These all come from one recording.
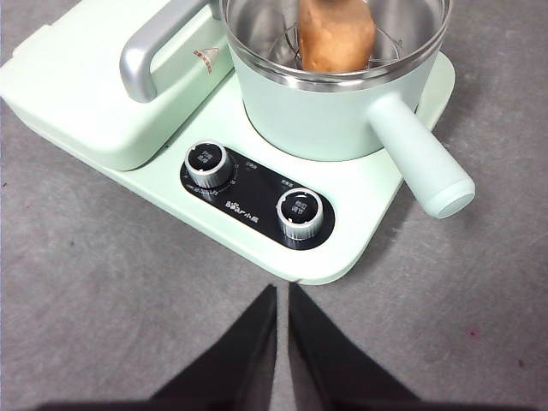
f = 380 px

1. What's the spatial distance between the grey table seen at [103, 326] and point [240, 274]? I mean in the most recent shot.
11.8 centimetres
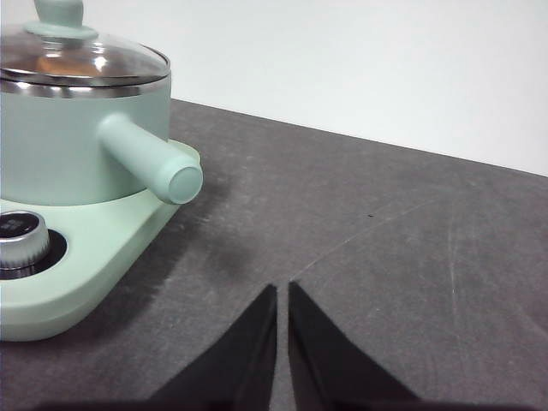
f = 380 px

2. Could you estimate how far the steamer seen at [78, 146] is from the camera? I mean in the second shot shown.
26.0 centimetres
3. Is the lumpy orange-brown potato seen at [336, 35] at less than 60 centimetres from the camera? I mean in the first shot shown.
yes
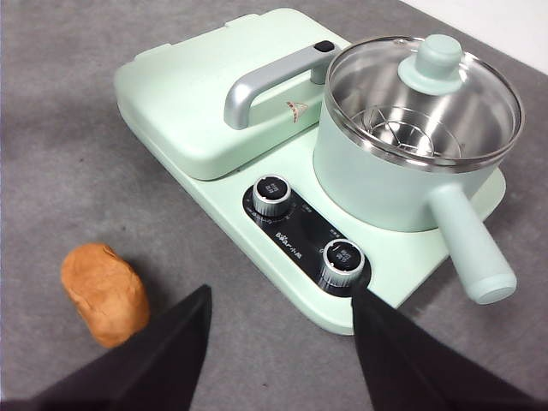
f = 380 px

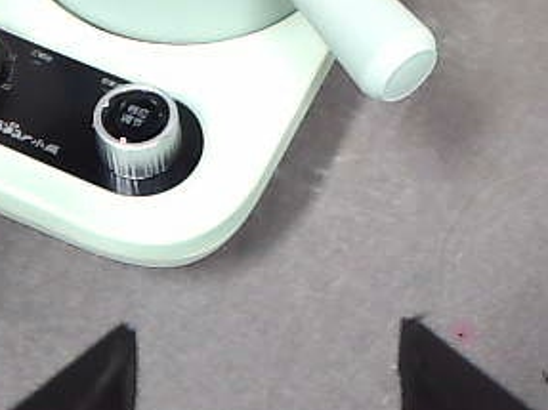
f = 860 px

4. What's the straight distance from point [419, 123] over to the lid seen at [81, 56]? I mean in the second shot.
56.4 centimetres
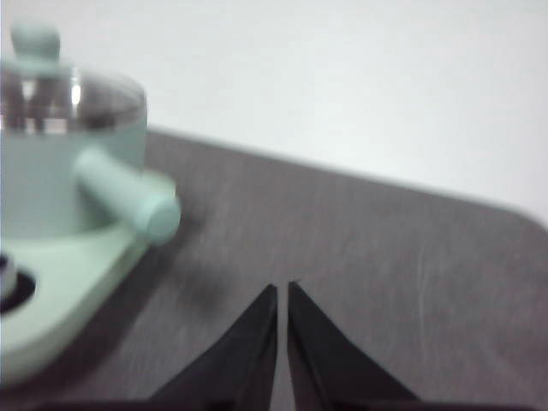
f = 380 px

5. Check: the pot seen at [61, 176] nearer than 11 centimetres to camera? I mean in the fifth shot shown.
no
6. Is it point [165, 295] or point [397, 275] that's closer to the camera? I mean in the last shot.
point [165, 295]
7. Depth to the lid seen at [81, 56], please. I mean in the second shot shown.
26.1 centimetres
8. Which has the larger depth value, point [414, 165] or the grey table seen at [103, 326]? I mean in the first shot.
the grey table seen at [103, 326]
